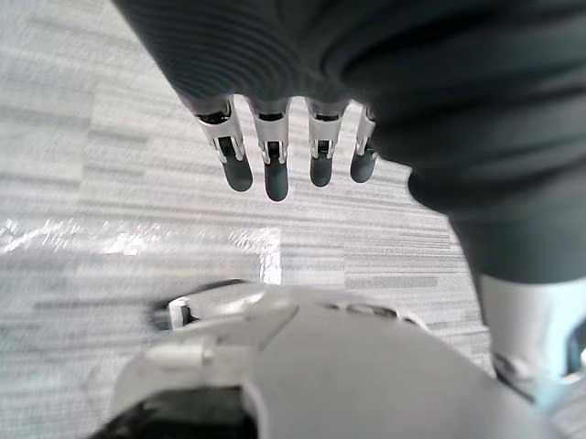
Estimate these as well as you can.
Q: Check if the shiny tape strip at (137, 240) is closer to camera than the surface at (265, 231).
A: yep
Q: Estimate depth: the surface at (308, 192). Report lengths in mm. A rough figure will do.
A: 653
Q: Farther one, the surface at (422, 194) or the surface at (61, 92)?
A: surface at (61, 92)
Q: What distance is there between the shiny tape strip at (137, 240) and the surface at (265, 231), in mm? A rough figure will do.
A: 236
